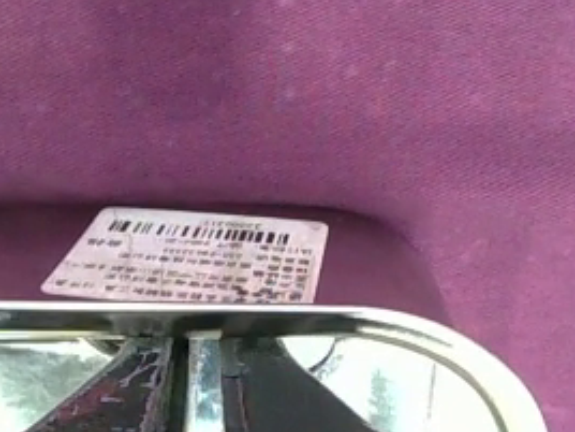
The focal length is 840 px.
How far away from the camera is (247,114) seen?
0.141 meters

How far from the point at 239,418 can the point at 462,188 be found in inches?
2.87

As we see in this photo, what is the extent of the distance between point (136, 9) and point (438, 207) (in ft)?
0.203

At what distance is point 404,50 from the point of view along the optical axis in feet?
0.453

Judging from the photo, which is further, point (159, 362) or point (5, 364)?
point (5, 364)

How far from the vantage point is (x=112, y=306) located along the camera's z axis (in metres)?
0.108

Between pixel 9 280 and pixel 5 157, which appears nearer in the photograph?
pixel 9 280

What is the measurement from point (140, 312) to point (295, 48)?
0.052 m

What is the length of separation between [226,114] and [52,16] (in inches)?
1.28

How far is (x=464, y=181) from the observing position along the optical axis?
0.483 ft

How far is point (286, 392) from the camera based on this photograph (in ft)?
0.320

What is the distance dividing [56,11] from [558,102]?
3.30 inches

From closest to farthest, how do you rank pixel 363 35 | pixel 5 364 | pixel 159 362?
pixel 159 362 → pixel 363 35 → pixel 5 364

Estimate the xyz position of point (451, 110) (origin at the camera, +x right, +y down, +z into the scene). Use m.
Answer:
(0.027, -0.018, 0.143)

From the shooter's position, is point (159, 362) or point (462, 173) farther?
point (462, 173)

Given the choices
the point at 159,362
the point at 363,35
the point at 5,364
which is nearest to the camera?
the point at 159,362

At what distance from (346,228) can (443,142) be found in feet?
0.073

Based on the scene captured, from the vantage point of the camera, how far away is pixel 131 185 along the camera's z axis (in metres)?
0.146

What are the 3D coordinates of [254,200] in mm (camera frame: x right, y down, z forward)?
(-6, -3, 148)

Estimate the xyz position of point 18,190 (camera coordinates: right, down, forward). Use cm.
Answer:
(-4.8, -0.5, 14.6)

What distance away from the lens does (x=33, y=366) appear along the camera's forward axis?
0.519 ft

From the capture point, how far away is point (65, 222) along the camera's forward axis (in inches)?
5.40

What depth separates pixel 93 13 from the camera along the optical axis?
5.19 inches
